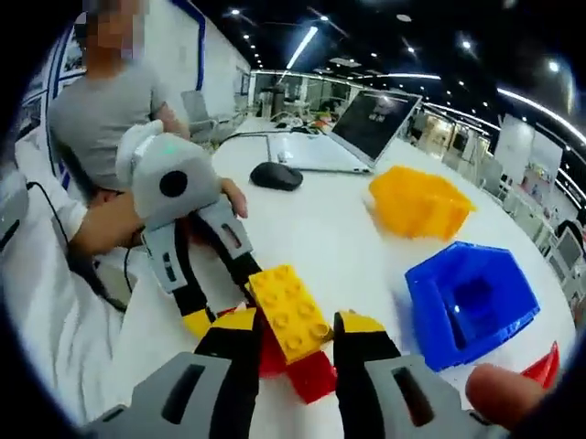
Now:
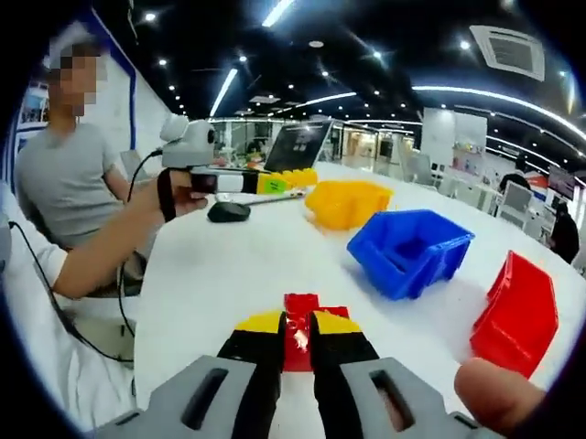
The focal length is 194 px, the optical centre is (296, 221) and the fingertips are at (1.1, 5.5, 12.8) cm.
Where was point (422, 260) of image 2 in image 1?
[487, 343]
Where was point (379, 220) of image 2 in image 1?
[453, 253]
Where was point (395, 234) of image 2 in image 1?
[463, 271]
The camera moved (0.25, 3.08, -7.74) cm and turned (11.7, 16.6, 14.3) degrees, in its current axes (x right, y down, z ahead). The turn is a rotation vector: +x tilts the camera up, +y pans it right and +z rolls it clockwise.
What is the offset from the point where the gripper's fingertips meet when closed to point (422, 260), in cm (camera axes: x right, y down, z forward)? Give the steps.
In image 1: (487, 343)
Lens distortion: too large to triangulate
Depth by eye: about 16.9 cm
Right of the camera: about 13.1 cm
Down from the camera: about 4.1 cm
Offset = (right, down, depth) - fingertips = (13.1, 4.1, 16.9) - (1.1, 5.5, 12.8) = (12.0, -1.4, 4.1) cm
If I closed now, would that point be between the fingertips? no
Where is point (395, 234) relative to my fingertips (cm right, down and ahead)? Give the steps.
In image 1: (463, 271)
Lens distortion: noticeable, but triangulation still works here
With the camera's turn undone = (463, 271) rotated by (-11.7, -16.6, -14.3) degrees = (399, 270)
Parallax in y = 270 - 234 = 36 px
Pixels from centre = 270 - 221 = 49 px
Depth = (focal length * move down - pixels from centre * move ahead) / parallax = (194 * 3.08 - 49 * (-7.74)) / 36 = (597.52 - (-379.26)) / 36 = 976.78 / 36 = 27.1 cm
Right of the camera: about 15.1 cm
Down from the camera: about 2.1 cm
Offset = (right, down, depth) - fingertips = (15.1, 2.1, 27.1) - (1.1, 5.5, 12.8) = (14.0, -3.4, 14.3) cm
If I closed now, would that point be between the fingertips? no
